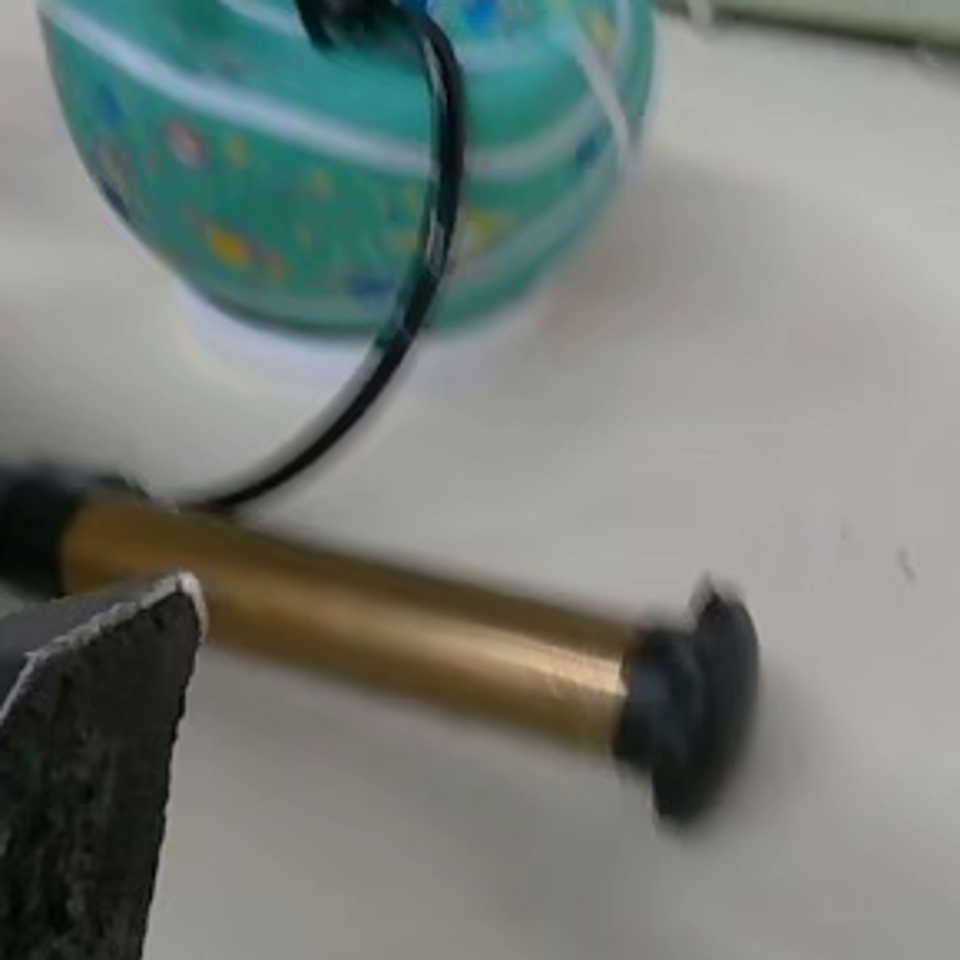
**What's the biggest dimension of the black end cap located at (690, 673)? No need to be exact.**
5cm

